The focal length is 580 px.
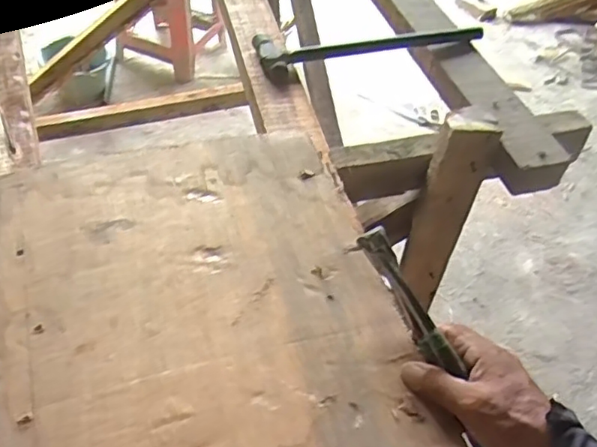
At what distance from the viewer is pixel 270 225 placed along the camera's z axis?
561 millimetres

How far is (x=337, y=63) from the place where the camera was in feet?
7.30

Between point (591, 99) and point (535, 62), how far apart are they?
298 millimetres

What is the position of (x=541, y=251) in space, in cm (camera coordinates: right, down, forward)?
(78.3, 9.1, 187.2)

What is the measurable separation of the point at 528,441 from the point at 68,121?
1.74m

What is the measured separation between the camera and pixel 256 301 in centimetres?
50.3

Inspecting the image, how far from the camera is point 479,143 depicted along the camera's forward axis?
68.0cm

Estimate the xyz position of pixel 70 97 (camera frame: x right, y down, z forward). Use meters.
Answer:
(-0.817, -0.454, 2.083)

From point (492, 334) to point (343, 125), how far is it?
40.49 inches

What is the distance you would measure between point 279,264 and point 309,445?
16.6 cm

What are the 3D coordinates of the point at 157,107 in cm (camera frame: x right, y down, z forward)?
(-47.4, -39.0, 195.4)

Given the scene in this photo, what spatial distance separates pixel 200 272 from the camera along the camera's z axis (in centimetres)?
51.6

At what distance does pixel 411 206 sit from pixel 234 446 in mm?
475

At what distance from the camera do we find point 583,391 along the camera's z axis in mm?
1633

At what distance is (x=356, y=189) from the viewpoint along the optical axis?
0.74 meters

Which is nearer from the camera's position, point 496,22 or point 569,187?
point 569,187

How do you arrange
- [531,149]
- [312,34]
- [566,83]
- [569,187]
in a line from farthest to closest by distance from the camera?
[566,83] > [569,187] > [312,34] > [531,149]

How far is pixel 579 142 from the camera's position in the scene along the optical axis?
0.80 m

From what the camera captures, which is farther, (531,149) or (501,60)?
(501,60)

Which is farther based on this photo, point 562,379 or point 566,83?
point 566,83

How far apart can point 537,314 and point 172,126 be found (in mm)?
1358

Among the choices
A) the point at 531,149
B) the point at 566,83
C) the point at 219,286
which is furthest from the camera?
the point at 566,83

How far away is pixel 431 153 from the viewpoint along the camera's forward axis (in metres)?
0.73
